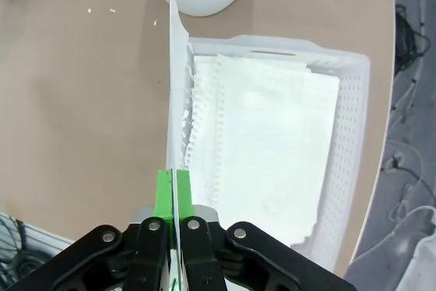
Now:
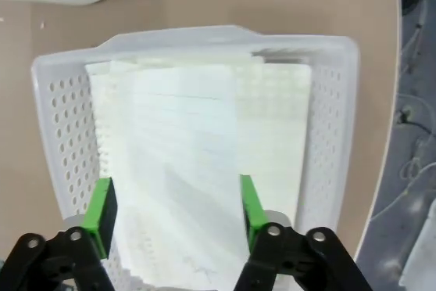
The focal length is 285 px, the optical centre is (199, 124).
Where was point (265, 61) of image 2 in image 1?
[312, 72]
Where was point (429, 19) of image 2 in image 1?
[423, 75]
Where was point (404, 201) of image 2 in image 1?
[391, 242]
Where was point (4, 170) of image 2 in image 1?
[81, 135]
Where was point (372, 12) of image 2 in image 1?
[377, 49]
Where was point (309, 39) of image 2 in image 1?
[345, 54]
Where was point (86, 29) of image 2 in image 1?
[192, 33]
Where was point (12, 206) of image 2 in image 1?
[76, 171]
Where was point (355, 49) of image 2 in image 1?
[368, 62]
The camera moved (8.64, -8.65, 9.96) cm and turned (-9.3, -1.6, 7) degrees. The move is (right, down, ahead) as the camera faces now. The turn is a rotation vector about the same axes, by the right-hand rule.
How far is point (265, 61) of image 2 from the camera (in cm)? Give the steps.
Match in image 1: (312, 72)
Lens distortion: too large to triangulate
Depth ≈ 21.9 cm
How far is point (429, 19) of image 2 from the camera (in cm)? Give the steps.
Match in image 1: (423, 75)
Lens distortion: too large to triangulate
Depth ≈ 88.4 cm
